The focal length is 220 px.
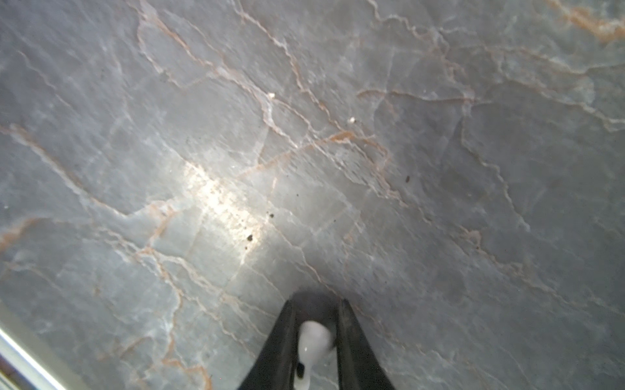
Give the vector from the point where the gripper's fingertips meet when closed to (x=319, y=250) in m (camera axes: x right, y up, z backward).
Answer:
(0.003, 0.025, 0.000)

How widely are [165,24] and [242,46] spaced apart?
31 millimetres

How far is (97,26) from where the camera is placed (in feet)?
0.284

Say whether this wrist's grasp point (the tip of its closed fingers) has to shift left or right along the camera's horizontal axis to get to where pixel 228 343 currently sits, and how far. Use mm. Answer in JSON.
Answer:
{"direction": "left", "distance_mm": 38}

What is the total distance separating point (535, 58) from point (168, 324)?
18.7 cm

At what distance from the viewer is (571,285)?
96mm

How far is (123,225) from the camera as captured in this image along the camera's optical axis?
0.307ft

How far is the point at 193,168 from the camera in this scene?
0.300 ft

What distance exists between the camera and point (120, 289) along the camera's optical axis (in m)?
0.096

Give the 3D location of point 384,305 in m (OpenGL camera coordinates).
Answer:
(0.030, -0.049, -0.097)

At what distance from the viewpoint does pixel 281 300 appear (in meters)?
0.096

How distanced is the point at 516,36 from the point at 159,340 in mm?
192

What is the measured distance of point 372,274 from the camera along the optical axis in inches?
3.75

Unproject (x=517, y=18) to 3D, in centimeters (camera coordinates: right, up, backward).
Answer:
(7.9, 6.2, -8.6)

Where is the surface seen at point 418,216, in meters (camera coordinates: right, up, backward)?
(0.043, -0.011, -0.093)

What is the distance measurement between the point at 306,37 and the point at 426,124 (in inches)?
2.30

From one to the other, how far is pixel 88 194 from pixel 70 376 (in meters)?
0.081

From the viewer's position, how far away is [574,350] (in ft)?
0.323

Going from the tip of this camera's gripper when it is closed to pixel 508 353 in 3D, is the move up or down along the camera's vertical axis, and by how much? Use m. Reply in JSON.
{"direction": "down", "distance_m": 0.020}

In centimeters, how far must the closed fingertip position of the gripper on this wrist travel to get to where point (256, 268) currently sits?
3.0

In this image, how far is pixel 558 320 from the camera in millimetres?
97

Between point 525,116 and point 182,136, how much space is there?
0.141 metres
